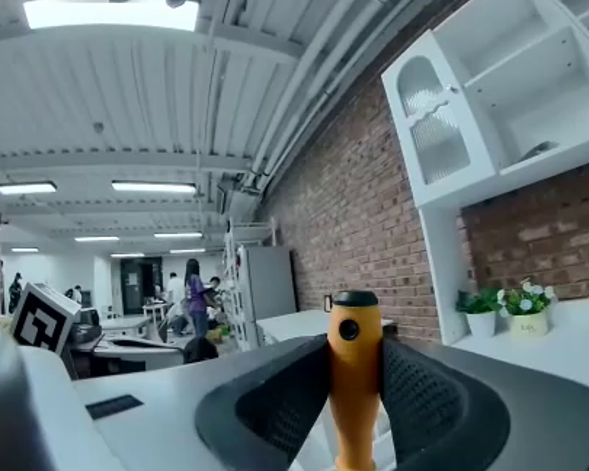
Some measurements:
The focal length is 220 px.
**Question:** Give a pixel on the orange-handled screwdriver, and its distance along the optical axis in meters.
**Answer:** (357, 396), 0.091 metres

**Question:** In this picture, how far from the camera is point (514, 351) in meters? Number only.
**Answer:** 0.363

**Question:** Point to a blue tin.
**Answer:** no blue tin in view

